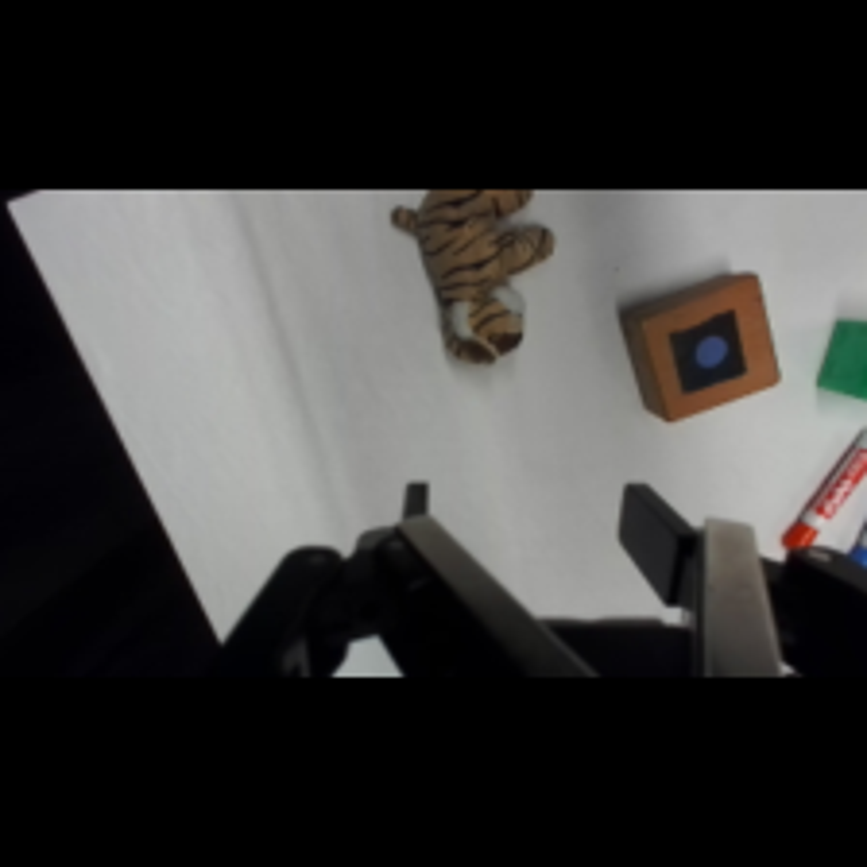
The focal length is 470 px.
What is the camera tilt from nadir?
Approx. 16 degrees
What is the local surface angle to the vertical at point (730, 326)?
Approx. 89 degrees
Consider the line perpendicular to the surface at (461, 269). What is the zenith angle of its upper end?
Approx. 25 degrees
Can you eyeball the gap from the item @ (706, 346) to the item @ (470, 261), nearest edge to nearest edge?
Approx. 7 cm
